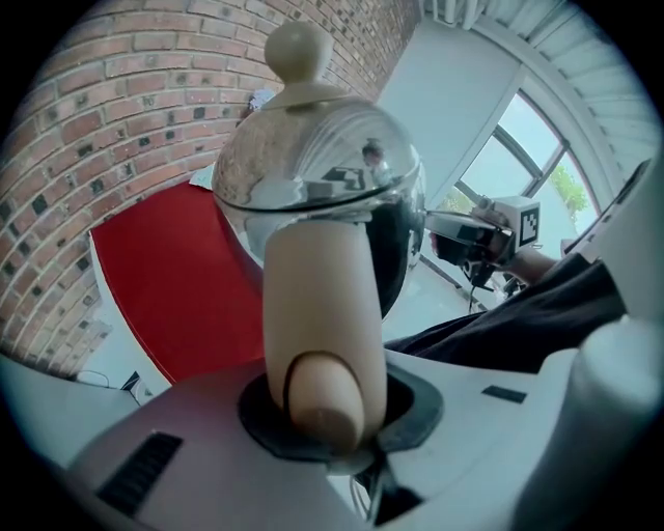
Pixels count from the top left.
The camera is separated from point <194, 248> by 281 mm.
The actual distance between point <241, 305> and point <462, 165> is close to 2026 mm.
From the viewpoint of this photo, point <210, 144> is 398 mm away.
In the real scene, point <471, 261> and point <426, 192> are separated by 1713 mm, point to point.
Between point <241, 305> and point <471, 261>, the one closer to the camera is point <471, 261>.
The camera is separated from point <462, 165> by 1151 mm.
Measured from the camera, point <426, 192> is 1480 mm away.
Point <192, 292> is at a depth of 230 mm.
